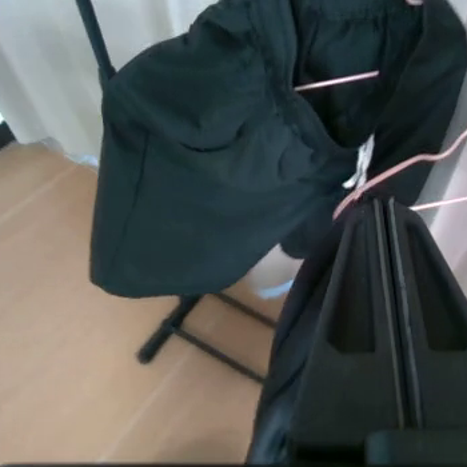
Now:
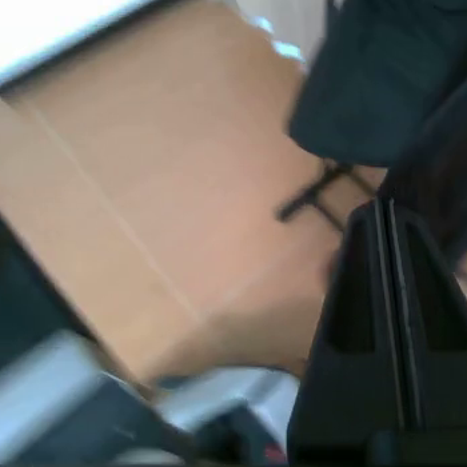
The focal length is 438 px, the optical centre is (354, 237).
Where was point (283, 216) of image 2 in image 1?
[148, 357]
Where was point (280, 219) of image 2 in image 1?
[145, 360]
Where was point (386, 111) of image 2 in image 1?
[196, 242]
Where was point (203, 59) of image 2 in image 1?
[28, 206]
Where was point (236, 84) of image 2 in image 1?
[71, 225]
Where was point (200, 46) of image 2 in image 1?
[23, 193]
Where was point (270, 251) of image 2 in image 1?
[136, 399]
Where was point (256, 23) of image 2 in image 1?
[84, 160]
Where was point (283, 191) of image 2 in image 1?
[141, 327]
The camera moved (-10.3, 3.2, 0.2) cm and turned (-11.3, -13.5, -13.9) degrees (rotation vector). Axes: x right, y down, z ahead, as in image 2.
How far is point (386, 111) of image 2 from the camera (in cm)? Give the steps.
Same point in image 1: (196, 242)
Lens distortion: small
With the camera's turn undone = (196, 242) rotated by (11.3, 13.5, 13.9) degrees = (316, 132)
Shift in x = 316 - 386 = -70 px
Pixels from centre = 316 - 354 = -38 px
Depth = (focal length × move right - pixels from centre × move ahead) / shift = (438 × (-10.3) - (-38) × 0.2) / (-70) = (-4511.4 - (-7.6)) / (-70) = -4503.8 / (-70) = 64.3 cm
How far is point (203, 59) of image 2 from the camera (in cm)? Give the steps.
Same point in image 1: (28, 206)
Lens distortion: too large to triangulate
Depth ≈ 166.6 cm
